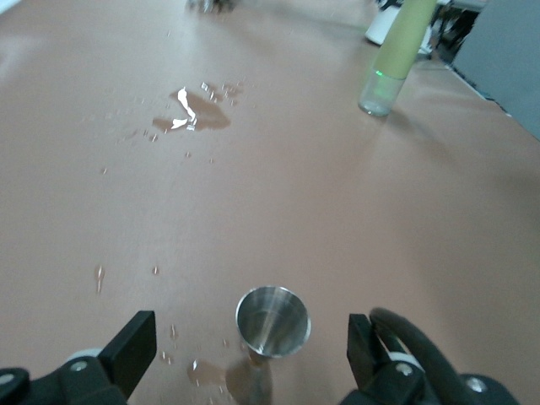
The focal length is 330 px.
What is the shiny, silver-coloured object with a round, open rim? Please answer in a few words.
A small metal cup
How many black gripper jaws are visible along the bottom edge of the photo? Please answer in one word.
Two
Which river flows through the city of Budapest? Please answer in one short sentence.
The Danube flows through Budapest.
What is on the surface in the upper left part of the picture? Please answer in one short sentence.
It is a small puddle of spilled liquid.
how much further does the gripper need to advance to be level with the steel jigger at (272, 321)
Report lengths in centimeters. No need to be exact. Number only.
6
